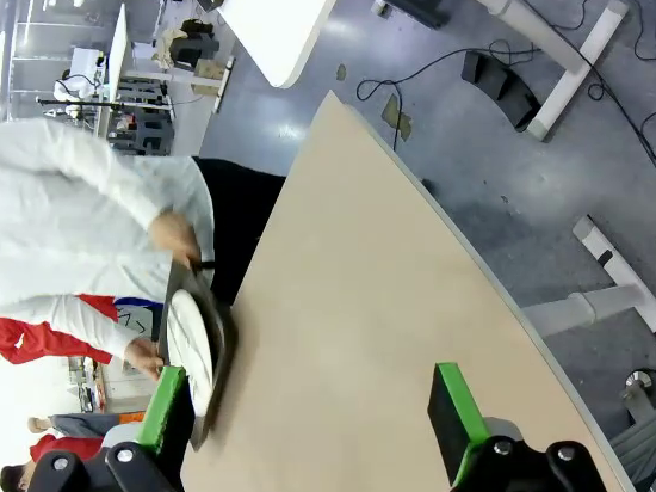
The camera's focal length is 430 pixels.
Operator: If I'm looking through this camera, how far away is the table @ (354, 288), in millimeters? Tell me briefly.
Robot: The camera is separated from the table @ (354, 288) by 465 mm.
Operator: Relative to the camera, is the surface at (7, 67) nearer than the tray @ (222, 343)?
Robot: No
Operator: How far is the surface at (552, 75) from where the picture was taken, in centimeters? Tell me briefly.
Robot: Along the camera's viewing axis, the surface at (552, 75) is 106.8 cm out.
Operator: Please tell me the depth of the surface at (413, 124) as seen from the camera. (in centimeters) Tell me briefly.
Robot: The depth of the surface at (413, 124) is 152.7 cm.
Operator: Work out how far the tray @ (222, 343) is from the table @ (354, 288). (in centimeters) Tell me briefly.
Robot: The real-world distance between the tray @ (222, 343) and the table @ (354, 288) is approximately 38.0 cm.
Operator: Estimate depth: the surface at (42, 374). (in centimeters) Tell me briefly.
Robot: From where the picture was taken, the surface at (42, 374) is about 474.1 cm away.
